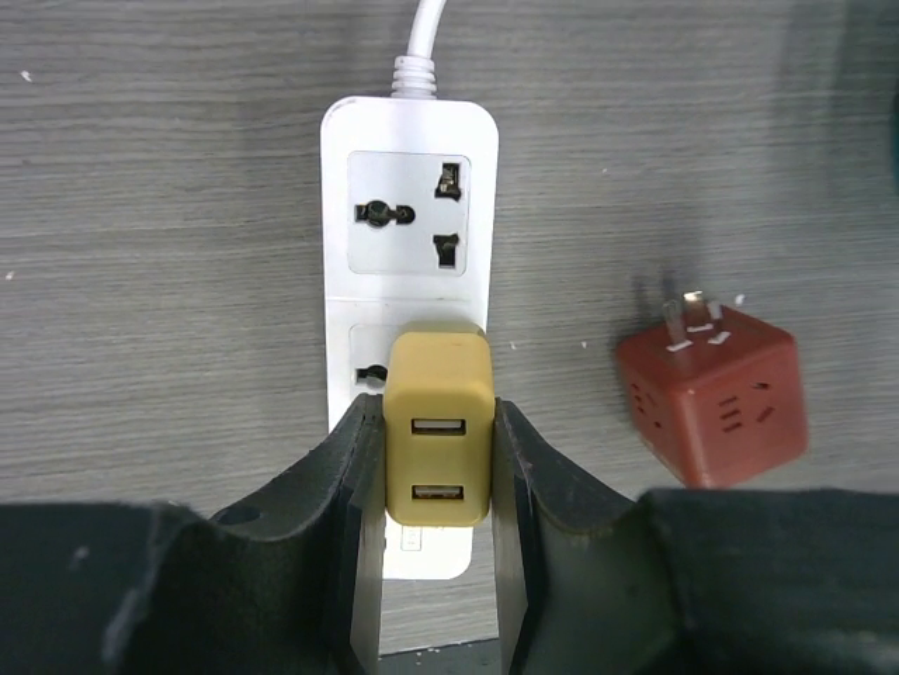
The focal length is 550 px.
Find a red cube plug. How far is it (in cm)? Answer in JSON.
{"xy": [710, 401], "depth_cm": 21.2}
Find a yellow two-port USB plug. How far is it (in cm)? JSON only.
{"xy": [438, 429], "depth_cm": 12.6}
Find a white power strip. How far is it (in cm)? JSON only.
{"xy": [410, 211], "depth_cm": 15.5}
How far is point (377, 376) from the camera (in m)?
0.17
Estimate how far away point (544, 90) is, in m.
0.22
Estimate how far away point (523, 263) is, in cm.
24.2
